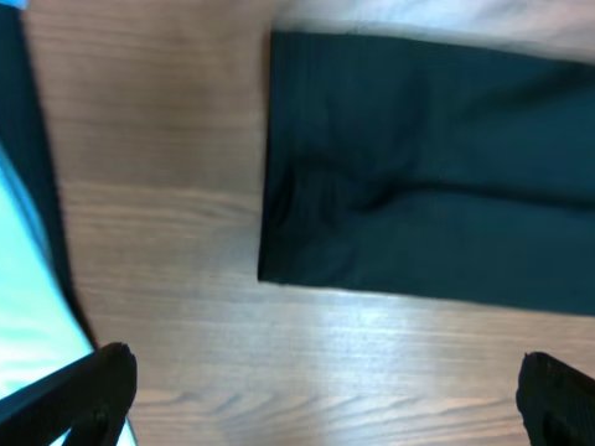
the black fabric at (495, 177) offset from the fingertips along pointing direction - 6.6 inches
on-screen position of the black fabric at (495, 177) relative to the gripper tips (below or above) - Above
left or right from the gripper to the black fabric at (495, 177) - Right
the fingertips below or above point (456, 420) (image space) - Above
